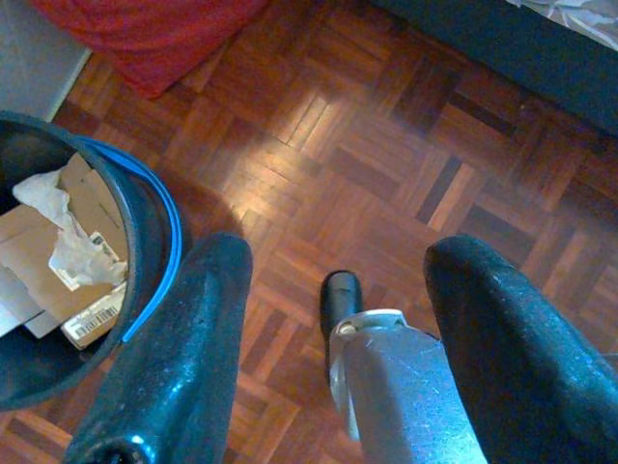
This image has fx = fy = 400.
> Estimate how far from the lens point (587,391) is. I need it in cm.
The depth is 5.5 centimetres.
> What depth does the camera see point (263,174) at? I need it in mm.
About 667 millimetres.
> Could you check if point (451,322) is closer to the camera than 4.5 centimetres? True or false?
false
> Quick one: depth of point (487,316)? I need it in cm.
Point (487,316) sits about 7.2 centimetres away.
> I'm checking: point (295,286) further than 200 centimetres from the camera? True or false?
false
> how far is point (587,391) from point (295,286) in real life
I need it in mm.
That's roughly 622 millimetres.
